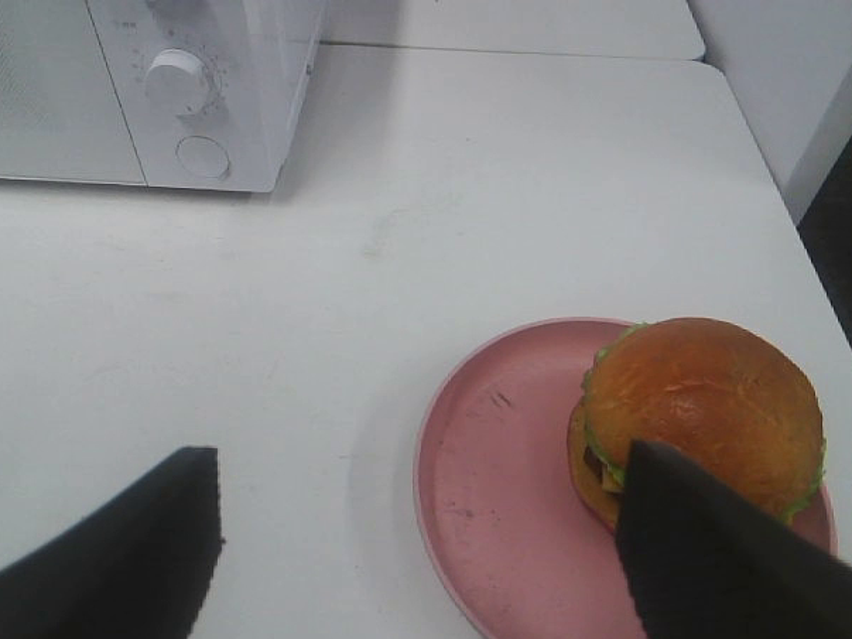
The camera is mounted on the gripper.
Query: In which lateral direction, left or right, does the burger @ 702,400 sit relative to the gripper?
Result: right
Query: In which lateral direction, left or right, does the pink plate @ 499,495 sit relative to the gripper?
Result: right
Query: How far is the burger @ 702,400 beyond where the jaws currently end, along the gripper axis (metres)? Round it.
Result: 0.15 m
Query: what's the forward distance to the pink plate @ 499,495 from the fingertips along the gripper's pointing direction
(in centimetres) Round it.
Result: 21 cm
